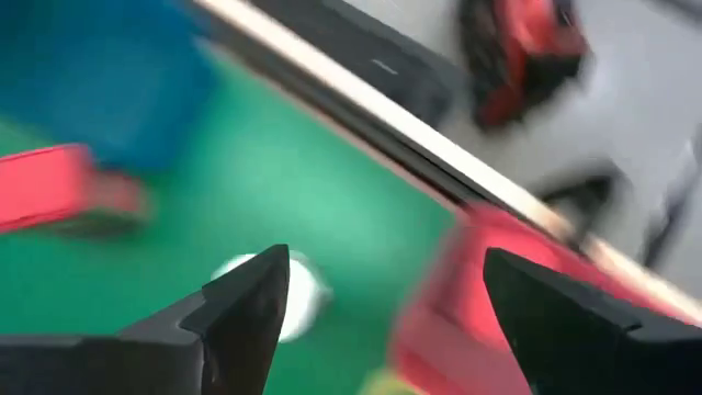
camera range to the red lid @ (45, 175) = 9 inches
left or right the red lid @ (45, 175) = left
